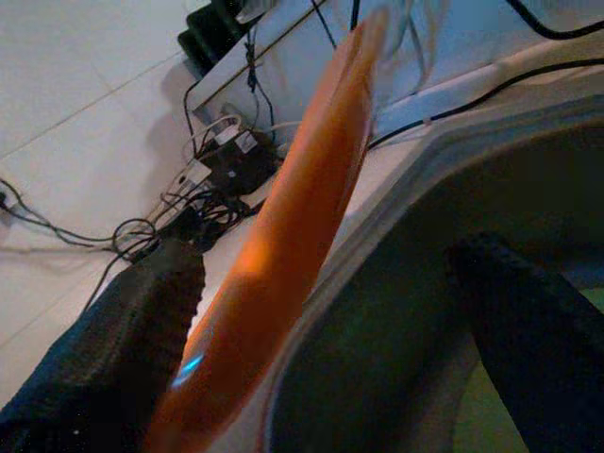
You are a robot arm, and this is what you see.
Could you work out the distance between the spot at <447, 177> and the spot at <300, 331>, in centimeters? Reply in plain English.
As the crow flies, the spot at <447, 177> to the spot at <300, 331> is 21.0 centimeters.
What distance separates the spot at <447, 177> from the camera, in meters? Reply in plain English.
The spot at <447, 177> sits 0.374 meters from the camera.
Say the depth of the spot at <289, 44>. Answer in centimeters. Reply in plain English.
Measured from the camera, the spot at <289, 44> is 55.8 centimeters away.
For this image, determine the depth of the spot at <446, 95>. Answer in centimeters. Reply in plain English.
Relative to the camera, the spot at <446, 95> sits at a depth of 45.8 centimeters.
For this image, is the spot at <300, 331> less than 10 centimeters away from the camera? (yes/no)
No.
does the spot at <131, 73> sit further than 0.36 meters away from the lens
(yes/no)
Yes.
